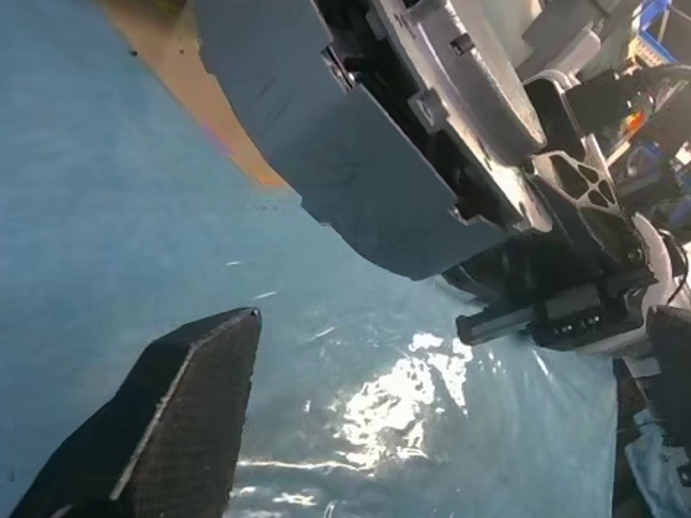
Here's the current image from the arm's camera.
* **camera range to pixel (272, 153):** 0.105 m
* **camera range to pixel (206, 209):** 0.370 m
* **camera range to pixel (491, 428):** 0.397 m
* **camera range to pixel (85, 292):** 0.244 m
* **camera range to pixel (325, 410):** 0.296 m
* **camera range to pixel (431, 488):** 0.306 m
